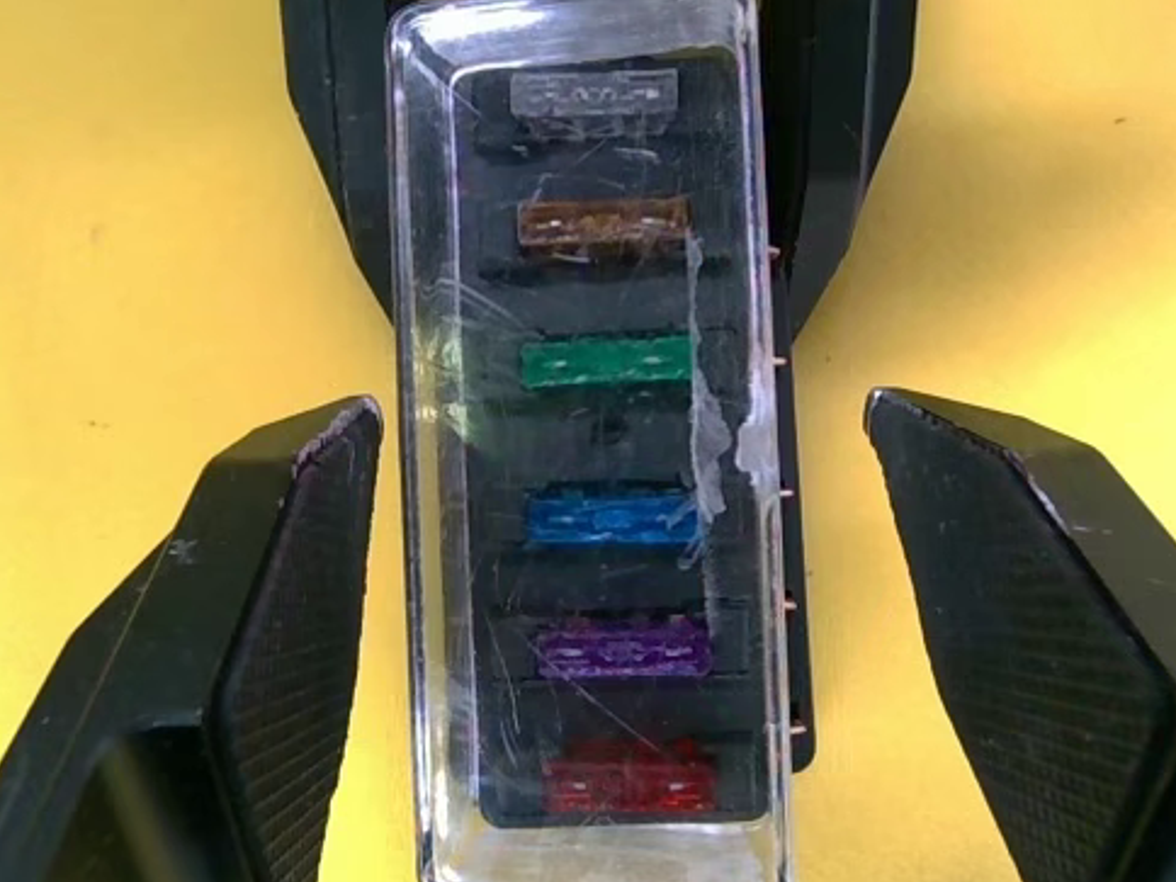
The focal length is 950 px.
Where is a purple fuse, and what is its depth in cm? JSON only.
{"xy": [586, 647], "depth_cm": 10.8}
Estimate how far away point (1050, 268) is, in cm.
13.9
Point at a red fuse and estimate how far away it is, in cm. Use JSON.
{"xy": [603, 776], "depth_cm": 10.7}
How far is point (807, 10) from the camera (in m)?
0.109
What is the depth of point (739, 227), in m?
0.106
